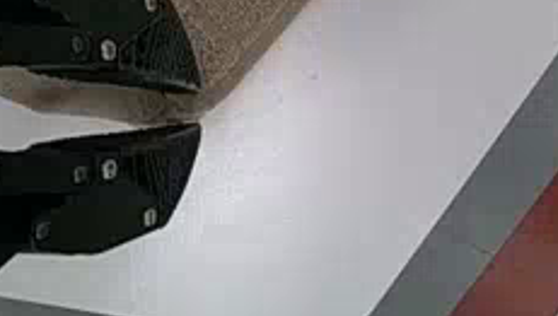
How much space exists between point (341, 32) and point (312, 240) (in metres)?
0.128

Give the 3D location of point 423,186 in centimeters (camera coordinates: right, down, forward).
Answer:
(9.7, 2.0, 34.2)

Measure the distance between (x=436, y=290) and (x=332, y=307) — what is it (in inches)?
64.52

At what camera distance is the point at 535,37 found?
32.1 centimetres

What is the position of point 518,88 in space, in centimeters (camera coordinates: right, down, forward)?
(16.4, -4.7, 33.6)

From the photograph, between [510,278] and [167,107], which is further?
[510,278]

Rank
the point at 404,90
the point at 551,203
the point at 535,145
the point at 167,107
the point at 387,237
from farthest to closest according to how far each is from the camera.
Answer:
the point at 551,203, the point at 535,145, the point at 387,237, the point at 404,90, the point at 167,107

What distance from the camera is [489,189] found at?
5.623 ft

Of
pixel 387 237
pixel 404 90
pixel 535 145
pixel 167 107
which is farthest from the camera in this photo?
pixel 535 145

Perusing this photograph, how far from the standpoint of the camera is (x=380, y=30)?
0.900ft

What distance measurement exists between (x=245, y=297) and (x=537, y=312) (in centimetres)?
243.8

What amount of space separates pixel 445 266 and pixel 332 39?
5.609 ft

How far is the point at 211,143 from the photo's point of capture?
269 mm

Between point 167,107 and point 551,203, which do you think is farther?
point 551,203

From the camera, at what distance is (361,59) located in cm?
27.8

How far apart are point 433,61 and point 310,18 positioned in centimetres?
8.7

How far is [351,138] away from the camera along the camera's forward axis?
30.0 cm

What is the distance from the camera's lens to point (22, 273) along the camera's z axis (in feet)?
0.865

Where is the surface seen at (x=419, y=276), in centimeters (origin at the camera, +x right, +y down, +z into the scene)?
(47.9, 40.4, 177.6)

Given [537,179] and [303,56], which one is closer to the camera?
[303,56]

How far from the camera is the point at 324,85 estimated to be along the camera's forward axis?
0.908ft

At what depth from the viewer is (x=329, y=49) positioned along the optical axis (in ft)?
0.880

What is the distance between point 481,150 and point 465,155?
1.5 centimetres
